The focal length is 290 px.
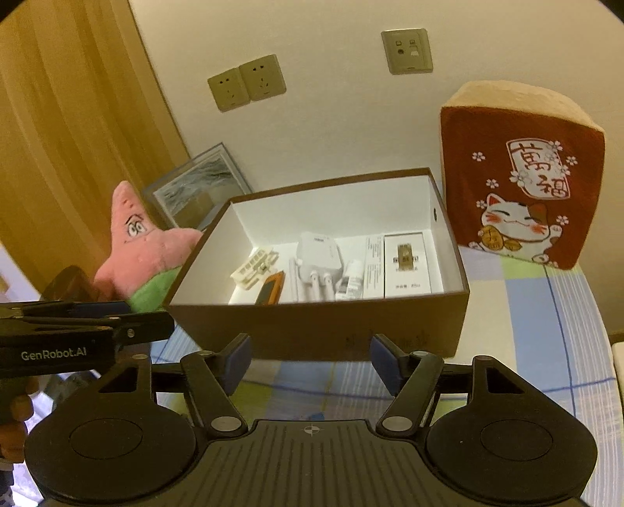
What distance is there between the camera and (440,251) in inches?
14.76

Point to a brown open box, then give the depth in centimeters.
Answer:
(312, 332), 29.6 centimeters

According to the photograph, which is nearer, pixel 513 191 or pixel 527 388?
pixel 527 388

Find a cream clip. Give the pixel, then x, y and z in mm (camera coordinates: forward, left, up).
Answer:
(256, 269), at (478, 92, -1)

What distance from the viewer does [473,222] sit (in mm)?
375

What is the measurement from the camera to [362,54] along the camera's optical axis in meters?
0.429

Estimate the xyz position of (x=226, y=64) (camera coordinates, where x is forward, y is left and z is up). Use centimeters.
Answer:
(48.8, 18.0, 43.5)

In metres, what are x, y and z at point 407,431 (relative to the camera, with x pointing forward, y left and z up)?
(0.055, -0.021, -0.036)

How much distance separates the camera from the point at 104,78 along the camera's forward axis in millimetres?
384

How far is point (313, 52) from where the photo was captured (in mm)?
446

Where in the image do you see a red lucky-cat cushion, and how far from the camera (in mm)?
(523, 187), 292 mm

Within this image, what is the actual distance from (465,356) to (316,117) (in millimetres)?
512

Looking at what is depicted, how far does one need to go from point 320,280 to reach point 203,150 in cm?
48.8

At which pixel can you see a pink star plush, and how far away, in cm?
(144, 246), 43.0 cm

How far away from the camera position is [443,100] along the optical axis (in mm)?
448

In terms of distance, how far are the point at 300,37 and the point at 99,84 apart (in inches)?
16.23

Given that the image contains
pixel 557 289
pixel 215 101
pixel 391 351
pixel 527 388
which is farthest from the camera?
pixel 215 101

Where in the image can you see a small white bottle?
[349, 285]

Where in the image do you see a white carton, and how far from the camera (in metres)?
(406,265), 0.373 metres

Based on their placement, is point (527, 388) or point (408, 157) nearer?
point (527, 388)

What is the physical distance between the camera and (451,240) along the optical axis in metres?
0.285

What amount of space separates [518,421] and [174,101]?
30.64 inches

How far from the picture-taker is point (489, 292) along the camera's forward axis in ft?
1.126
